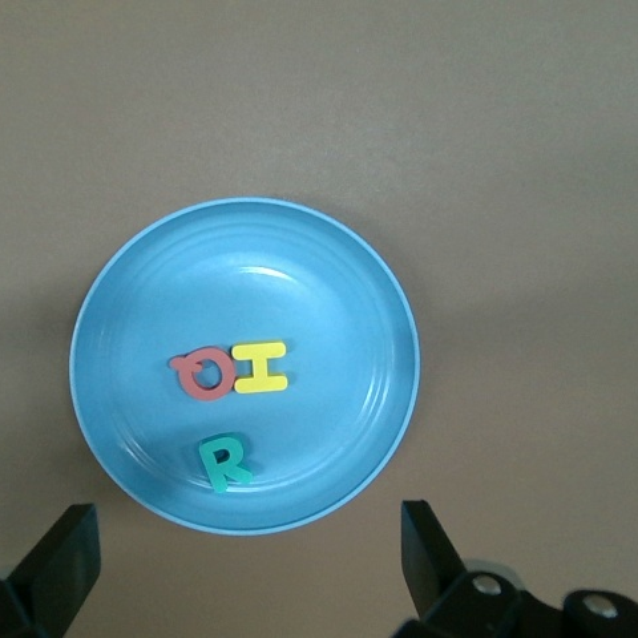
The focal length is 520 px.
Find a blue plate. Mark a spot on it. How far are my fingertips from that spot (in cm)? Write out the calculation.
Where the fingertips would meet: at (250, 508), depth ≈ 16.4 cm
Blue plate: at (226, 273), depth ≈ 29.9 cm
Forward = object depth - fingertip depth = 29.9 - 16.4 = 13.5 cm
Right of the fingertips ≈ -2.3 cm
Down from the fingertips ≈ -8.8 cm
Straight-line distance = sqrt(forward^2 + right^2 + down^2) = sqrt(13.5^2 + (-2.3)^2 + (-8.8)^2) = 16.3 cm
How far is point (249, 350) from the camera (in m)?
0.302
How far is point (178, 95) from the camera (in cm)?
28.6
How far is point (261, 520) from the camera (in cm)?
31.2
